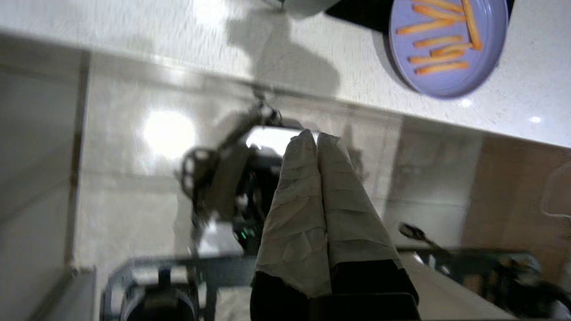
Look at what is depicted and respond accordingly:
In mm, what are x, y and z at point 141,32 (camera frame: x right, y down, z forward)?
(-166, -149, 350)

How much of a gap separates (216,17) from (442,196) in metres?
1.394

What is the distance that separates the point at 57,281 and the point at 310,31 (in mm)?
1007

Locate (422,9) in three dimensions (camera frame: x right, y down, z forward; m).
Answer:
(0.189, -0.209, 0.416)

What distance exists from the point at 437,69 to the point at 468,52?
2.37 inches

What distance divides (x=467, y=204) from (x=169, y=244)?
1367mm

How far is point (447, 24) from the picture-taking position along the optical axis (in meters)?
0.433

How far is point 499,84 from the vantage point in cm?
49.4

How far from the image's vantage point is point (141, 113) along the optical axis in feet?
3.436

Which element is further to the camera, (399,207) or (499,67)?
(399,207)

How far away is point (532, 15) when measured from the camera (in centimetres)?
49.7

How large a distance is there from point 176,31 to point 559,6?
0.621 metres

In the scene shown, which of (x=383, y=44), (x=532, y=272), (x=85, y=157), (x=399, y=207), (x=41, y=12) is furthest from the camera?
(x=399, y=207)

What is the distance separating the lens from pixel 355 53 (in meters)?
0.416

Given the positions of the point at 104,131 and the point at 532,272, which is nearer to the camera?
the point at 532,272

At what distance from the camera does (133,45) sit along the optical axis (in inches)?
13.77

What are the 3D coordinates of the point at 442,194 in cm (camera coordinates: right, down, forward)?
(74.5, 16.2, 143.4)

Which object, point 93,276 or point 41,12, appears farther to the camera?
point 93,276

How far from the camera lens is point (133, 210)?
3.553 feet

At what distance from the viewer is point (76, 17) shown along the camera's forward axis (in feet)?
1.088

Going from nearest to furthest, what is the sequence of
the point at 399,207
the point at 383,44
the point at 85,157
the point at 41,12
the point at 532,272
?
the point at 41,12 < the point at 383,44 < the point at 532,272 < the point at 85,157 < the point at 399,207

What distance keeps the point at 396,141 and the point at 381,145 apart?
77 mm

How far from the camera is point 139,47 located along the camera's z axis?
1.154 feet
